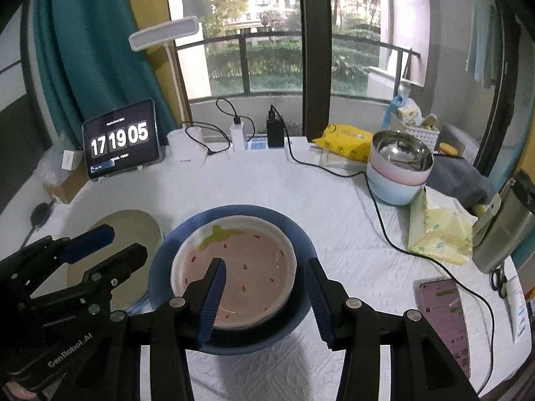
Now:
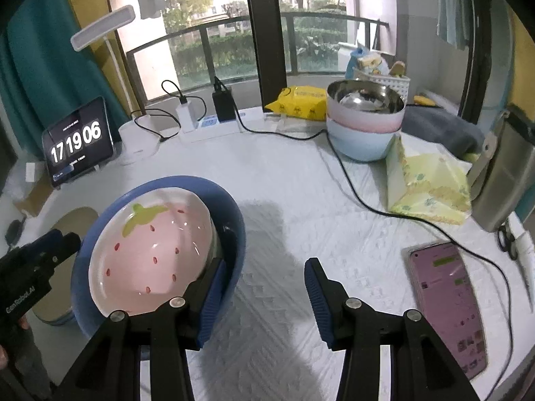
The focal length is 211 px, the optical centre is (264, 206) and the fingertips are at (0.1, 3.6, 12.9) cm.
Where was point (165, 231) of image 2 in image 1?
[237, 250]
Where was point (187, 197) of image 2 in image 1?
[266, 227]
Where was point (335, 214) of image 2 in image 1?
[368, 248]
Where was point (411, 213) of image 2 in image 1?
[425, 253]
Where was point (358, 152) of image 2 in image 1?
[389, 197]
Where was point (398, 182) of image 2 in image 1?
[418, 228]
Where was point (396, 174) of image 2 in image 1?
[418, 221]
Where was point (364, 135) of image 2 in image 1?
[397, 185]
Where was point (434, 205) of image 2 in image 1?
[443, 248]
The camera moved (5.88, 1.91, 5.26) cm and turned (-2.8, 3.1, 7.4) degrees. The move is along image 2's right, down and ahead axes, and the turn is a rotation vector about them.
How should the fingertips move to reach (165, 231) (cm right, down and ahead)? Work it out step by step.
Same point in image 1: (237, 250)
Lens distortion: too large to triangulate
Depth by eye ≈ 18.5 cm
Right of the camera ≈ -9.5 cm
Down from the camera ≈ 2.4 cm
Offset = (right, down, depth) - fingertips = (-9.5, 2.4, 18.5) - (0.1, 3.6, 12.9) = (-9.6, -1.2, 5.6) cm
If I closed now, would that point be between the fingertips? no
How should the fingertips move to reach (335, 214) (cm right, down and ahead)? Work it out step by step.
Same point in image 1: (368, 248)
Lens distortion: too large to triangulate
Depth by eye ≈ 24.1 cm
Right of the camera ≈ 8.4 cm
Down from the camera ≈ 0.9 cm
Offset = (right, down, depth) - fingertips = (8.4, 0.9, 24.1) - (0.1, 3.6, 12.9) = (8.3, -2.7, 11.2) cm
If I closed now, would that point be between the fingertips? no
